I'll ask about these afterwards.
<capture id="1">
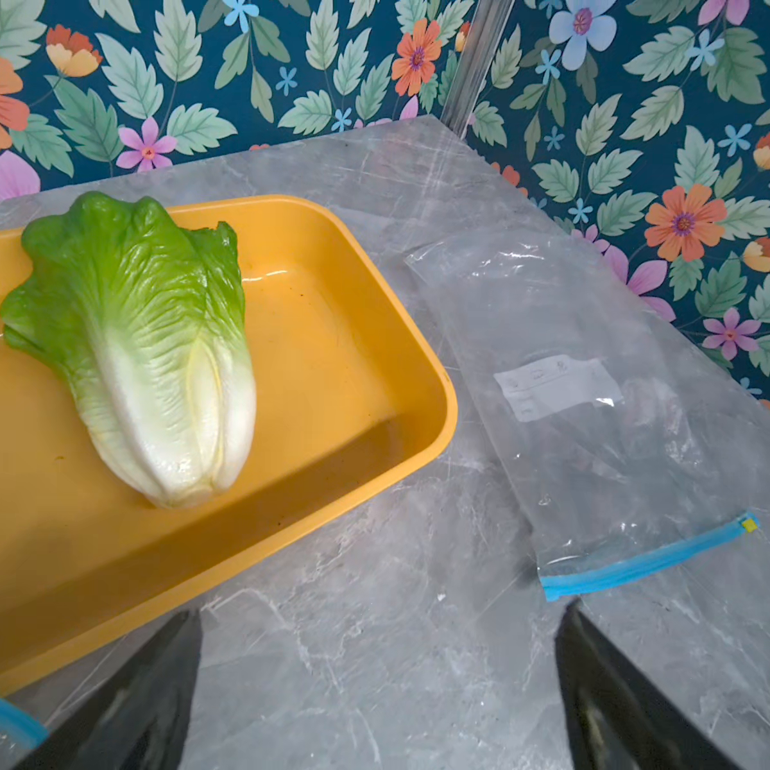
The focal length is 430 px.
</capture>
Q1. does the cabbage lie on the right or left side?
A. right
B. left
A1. B. left

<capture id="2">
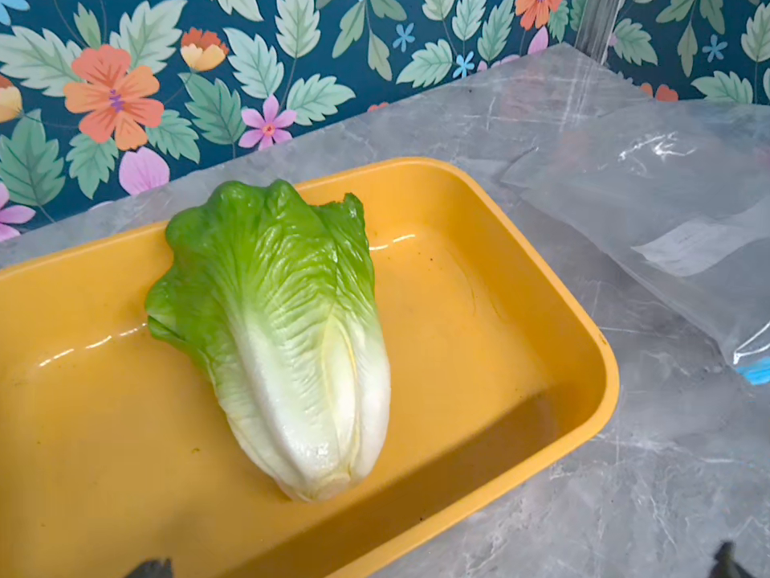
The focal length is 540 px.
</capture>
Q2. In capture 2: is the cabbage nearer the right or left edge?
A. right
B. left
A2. B. left

